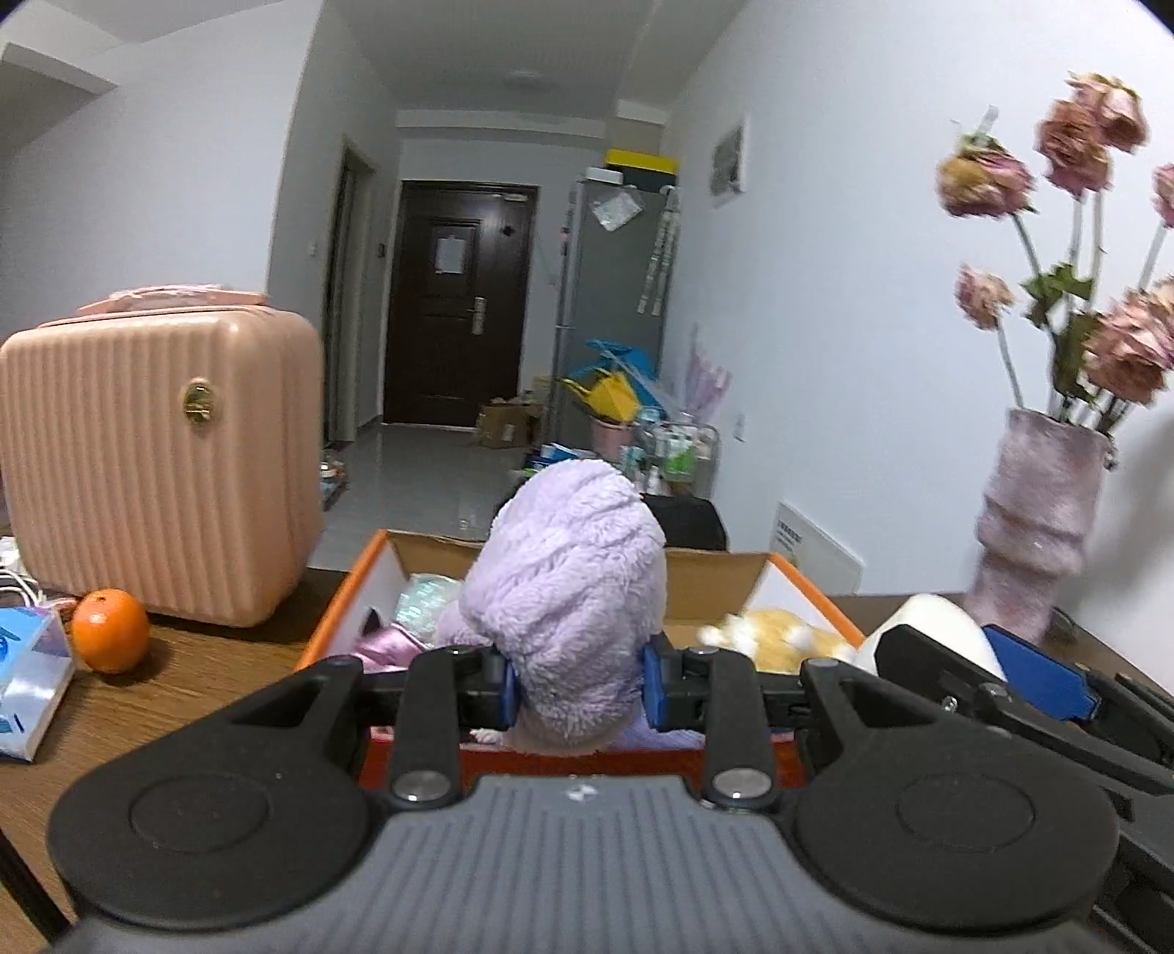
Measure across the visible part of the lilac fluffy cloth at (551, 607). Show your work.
Actual size ≈ 6.7 cm
Endpoints: (529, 480), (577, 752)
Size in pixels = √((577 − 529)² + (752 − 480)²) = 276 px
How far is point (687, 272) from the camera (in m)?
2.438
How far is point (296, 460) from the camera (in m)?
0.370
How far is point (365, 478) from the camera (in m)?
3.089
